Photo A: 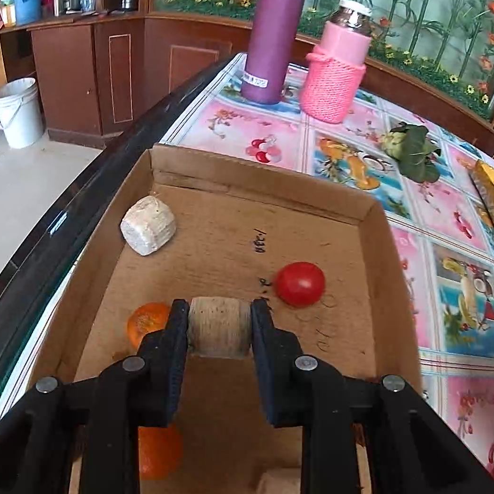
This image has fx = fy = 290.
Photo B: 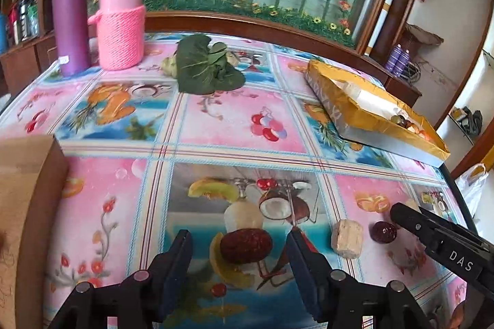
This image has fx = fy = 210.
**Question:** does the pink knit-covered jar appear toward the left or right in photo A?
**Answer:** right

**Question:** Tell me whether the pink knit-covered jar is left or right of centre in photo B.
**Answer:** left

